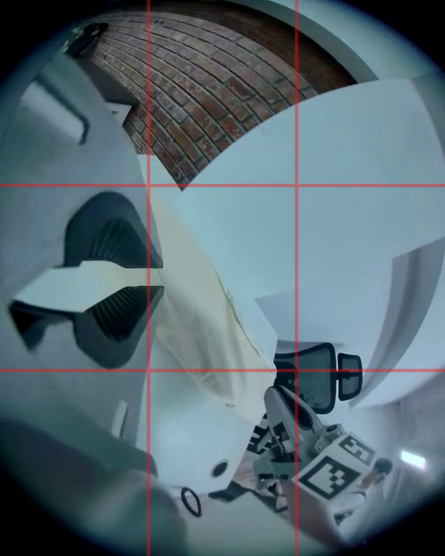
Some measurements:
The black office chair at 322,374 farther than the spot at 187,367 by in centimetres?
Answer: 44.0 cm
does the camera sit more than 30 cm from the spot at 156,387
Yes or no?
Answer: No
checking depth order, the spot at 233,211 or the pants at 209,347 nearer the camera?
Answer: The pants at 209,347
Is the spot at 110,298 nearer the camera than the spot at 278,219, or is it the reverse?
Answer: The spot at 110,298
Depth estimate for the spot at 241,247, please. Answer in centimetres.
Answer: 37.2 cm
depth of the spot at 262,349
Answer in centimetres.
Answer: 40.8 cm
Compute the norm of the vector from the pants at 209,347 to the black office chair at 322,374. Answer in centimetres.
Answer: 96.4 cm
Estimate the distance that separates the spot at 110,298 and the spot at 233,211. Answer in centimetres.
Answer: 32.1 cm
